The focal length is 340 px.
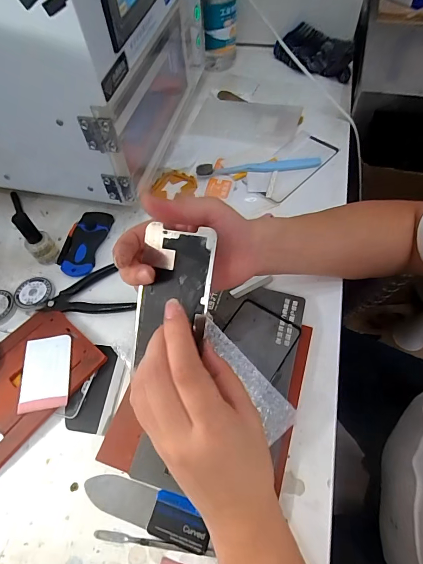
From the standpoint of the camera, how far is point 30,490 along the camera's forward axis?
0.32 meters

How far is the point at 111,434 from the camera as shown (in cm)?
33.6

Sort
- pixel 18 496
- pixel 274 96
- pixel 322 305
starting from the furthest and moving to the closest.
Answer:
1. pixel 274 96
2. pixel 322 305
3. pixel 18 496

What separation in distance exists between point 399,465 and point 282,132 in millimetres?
479

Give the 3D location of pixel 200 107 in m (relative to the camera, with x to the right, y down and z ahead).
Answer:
(-0.020, -0.307, 0.608)

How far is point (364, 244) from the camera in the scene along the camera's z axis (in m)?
0.38

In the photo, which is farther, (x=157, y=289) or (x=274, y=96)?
(x=274, y=96)

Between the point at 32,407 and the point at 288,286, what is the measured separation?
1.001 ft

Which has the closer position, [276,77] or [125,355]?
[125,355]

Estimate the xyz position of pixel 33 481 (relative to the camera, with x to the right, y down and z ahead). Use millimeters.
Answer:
(-168, 189, 320)

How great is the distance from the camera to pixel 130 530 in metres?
0.29

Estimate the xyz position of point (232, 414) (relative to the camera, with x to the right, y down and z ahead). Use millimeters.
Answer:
(13, 81, 210)

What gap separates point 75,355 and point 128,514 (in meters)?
0.16

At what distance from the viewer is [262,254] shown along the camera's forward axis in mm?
322

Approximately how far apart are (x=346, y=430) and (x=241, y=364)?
14.31 inches

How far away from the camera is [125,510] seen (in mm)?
303

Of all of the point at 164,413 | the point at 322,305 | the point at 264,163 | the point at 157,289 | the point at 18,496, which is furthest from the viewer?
the point at 264,163

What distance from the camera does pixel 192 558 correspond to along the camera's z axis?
0.28 m

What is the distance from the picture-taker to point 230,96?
60.9 centimetres

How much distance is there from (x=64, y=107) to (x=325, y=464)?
1.424 ft

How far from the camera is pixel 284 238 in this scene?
33.0 centimetres

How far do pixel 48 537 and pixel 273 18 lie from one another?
802mm

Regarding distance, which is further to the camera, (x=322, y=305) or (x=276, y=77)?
(x=276, y=77)
